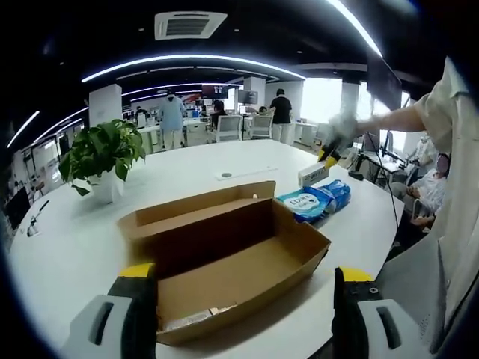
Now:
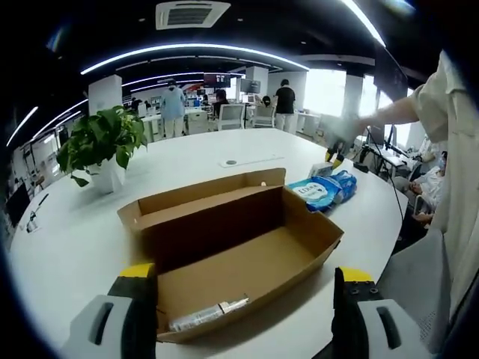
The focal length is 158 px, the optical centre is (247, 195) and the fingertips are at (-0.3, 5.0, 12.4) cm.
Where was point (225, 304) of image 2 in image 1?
[215, 309]
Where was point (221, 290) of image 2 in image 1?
[213, 296]
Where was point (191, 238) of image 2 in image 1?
[187, 248]
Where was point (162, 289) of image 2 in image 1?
[160, 294]
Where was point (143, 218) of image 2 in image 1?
[140, 228]
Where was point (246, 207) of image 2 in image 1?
[238, 219]
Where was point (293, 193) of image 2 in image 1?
[282, 205]
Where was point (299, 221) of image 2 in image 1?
[288, 232]
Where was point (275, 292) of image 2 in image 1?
[263, 298]
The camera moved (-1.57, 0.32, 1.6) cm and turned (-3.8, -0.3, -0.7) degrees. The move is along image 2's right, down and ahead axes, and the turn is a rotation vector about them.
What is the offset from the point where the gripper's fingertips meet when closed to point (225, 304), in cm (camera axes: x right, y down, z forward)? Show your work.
Match in image 1: (215, 309)
Lens distortion: too large to triangulate
Depth by eye ≈ 17.2 cm
Right of the camera ≈ -2.9 cm
Down from the camera ≈ 14.3 cm
Offset = (right, down, depth) - fingertips = (-2.9, 14.3, 17.2) - (-0.3, 5.0, 12.4) = (-2.6, 9.3, 4.8) cm
Between the fingers? no
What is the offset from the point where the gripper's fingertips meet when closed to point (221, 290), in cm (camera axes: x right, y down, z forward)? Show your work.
Match in image 1: (213, 296)
Lens distortion: too large to triangulate
Depth by eye ≈ 21.2 cm
Right of the camera ≈ -4.0 cm
Down from the camera ≈ 14.7 cm
Offset = (right, down, depth) - fingertips = (-4.0, 14.7, 21.2) - (-0.3, 5.0, 12.4) = (-3.7, 9.7, 8.8) cm
Between the fingers? no
